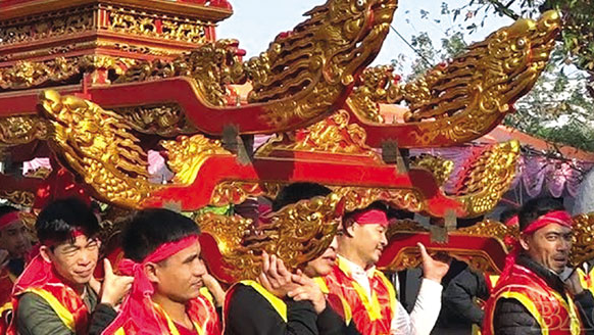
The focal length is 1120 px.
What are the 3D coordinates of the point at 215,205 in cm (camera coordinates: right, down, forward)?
(-31, 14, 421)

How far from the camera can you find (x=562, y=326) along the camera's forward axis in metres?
4.50

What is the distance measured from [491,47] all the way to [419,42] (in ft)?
35.8

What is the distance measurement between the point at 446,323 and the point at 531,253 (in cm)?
1393

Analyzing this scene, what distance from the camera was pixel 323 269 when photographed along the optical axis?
3915mm

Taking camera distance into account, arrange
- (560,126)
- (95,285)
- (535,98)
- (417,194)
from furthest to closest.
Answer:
(560,126) > (535,98) > (417,194) > (95,285)

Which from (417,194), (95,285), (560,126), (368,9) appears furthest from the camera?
(560,126)

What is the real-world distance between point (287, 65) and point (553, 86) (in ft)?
34.4

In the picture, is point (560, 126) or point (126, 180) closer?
point (126, 180)

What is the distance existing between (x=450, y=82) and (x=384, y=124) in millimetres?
390

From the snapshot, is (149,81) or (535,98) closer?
(149,81)

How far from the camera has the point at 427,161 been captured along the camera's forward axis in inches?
205

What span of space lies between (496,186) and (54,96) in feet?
8.24

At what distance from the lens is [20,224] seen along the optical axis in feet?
17.7

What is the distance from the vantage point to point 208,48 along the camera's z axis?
12.6 feet

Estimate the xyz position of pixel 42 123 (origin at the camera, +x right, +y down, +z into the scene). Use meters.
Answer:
(-0.96, -0.17, 4.18)

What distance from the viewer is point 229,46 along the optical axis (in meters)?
3.81

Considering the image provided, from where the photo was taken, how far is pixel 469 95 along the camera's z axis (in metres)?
4.84

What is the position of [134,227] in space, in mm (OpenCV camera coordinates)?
(-482, 177, 3305)

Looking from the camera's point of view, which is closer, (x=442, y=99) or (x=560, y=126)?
(x=442, y=99)

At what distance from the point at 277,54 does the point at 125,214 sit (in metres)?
0.95

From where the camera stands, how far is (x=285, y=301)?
3547mm

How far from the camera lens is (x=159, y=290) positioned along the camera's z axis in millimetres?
3259
